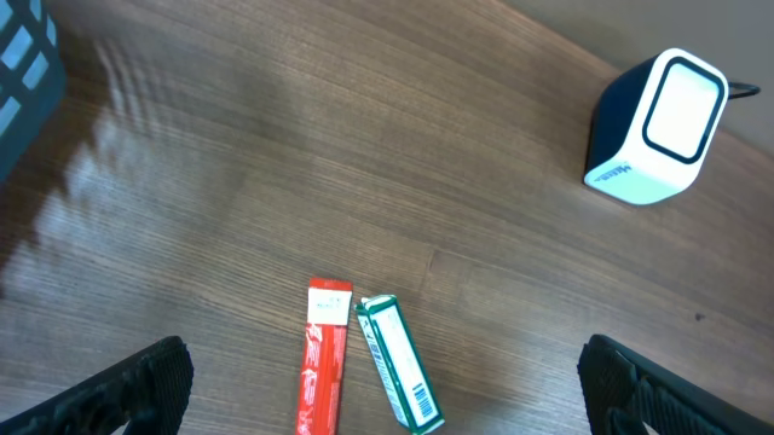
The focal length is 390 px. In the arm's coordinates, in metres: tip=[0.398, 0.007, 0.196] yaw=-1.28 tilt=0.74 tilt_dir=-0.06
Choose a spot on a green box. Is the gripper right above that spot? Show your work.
Green box: pixel (380, 315)
Spot straight below the gripper: (301, 324)
Error right in the picture ≈ 0.050 m
Error up in the picture ≈ 0.008 m
Picture right, in the arm's axes = (cos(yaw), sin(yaw)) = (cos(-1.28), sin(-1.28)) = (0.287, -0.958)
Picture up, in the arm's axes = (-sin(yaw), cos(yaw)) = (0.958, 0.287)
Move = error right · picture right + error up · picture up = 0.050 · (0.287, -0.958) + 0.008 · (0.958, 0.287) = (0.022, -0.046) m
Target = tip + move = (0.398, 0.007) + (0.022, -0.046) = (0.420, -0.039) m
Length of the move = √(0.022² + (-0.046)²) = 0.051 m
Lined up (within 0.02 m)? 0.051 ≥ 0.02, so no
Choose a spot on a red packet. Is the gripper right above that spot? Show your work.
Red packet: pixel (327, 312)
Spot straight below the gripper: (301, 324)
Error right in the picture ≈ 0.017 m
Error up in the picture ≈ 0.009 m
Picture right, in the arm's axes = (cos(yaw), sin(yaw)) = (cos(-1.28), sin(-1.28)) = (0.287, -0.958)
Picture up, in the arm's axes = (-sin(yaw), cos(yaw)) = (0.958, 0.287)
Move = error right · picture right + error up · picture up = 0.017 · (0.287, -0.958) + 0.009 · (0.958, 0.287) = (0.014, -0.014) m
Target = tip + move = (0.398, 0.007) + (0.014, -0.014) = (0.412, -0.007) m
Length of the move = √(0.014² + (-0.014)²) = 0.01980 m
Lined up (within 0.02 m)? 0.01980 < 0.02, so yes
